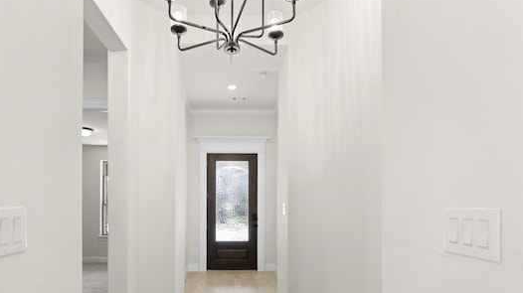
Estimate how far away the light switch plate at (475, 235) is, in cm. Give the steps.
Opposite edges: (443, 236), (501, 236)
Real size ≈ 13.5 cm
Size in pixels = 501 - 443 = 58 px
Focal length ≈ 390 px
Depth = focal length · real size / size in pixels = 390 · 13.5 / 58 = 90.8 cm
